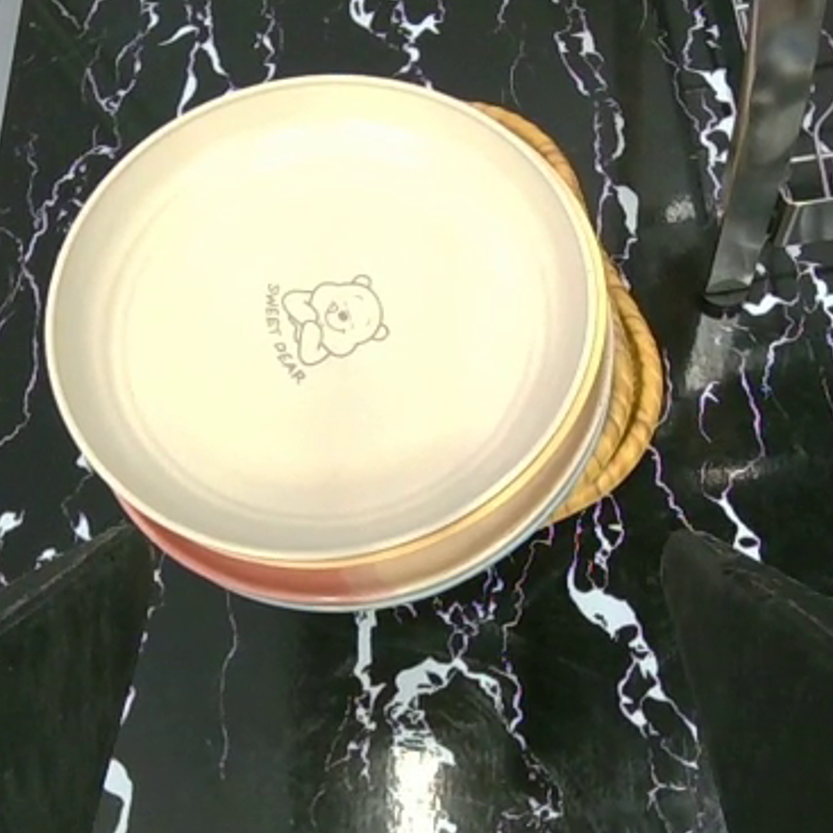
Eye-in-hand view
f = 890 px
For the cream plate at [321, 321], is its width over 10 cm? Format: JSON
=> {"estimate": true}
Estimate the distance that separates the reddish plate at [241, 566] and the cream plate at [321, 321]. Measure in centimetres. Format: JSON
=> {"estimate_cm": 9.6}
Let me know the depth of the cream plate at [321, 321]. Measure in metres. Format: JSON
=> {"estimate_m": 0.334}
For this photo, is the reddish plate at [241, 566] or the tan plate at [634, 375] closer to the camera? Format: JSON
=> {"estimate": "reddish plate"}
